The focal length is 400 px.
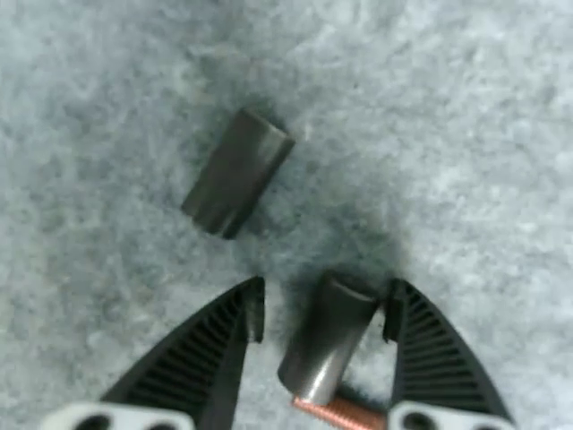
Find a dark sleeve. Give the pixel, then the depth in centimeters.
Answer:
[327, 336], 10.7 centimeters

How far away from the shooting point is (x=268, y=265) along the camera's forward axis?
0.119m

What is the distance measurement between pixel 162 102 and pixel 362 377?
99 millimetres

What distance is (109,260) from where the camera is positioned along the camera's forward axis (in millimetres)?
123

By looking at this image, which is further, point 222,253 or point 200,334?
point 222,253

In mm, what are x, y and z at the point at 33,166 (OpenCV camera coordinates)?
(-79, -15, 122)

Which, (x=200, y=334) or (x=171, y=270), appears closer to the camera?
(x=200, y=334)

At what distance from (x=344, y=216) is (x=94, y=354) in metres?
0.089

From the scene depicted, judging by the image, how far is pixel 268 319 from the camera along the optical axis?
0.397 ft

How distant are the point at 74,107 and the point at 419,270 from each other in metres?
0.110

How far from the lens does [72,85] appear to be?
4.63 inches

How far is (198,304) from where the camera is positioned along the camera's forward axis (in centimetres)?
12.3

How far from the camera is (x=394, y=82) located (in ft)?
0.358

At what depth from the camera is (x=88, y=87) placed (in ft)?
0.384

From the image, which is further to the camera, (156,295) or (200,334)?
(156,295)

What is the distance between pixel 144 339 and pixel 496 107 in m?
0.122

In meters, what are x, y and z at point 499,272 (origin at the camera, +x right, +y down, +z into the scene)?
(0.056, 0.016, 0.112)

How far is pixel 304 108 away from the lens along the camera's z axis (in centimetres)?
11.2
